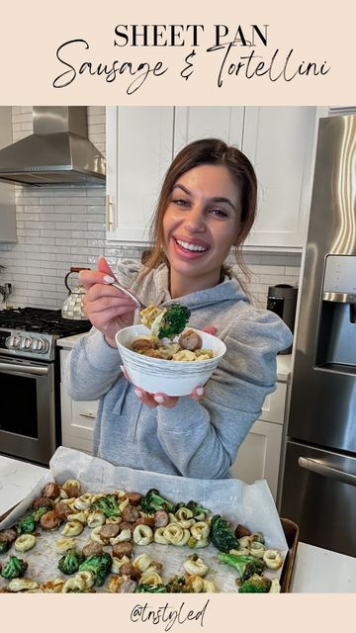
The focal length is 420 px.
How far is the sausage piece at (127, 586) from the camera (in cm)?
58.8
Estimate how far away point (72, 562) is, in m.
0.62
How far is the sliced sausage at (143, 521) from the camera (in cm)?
71.4
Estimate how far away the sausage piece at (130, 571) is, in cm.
61.6
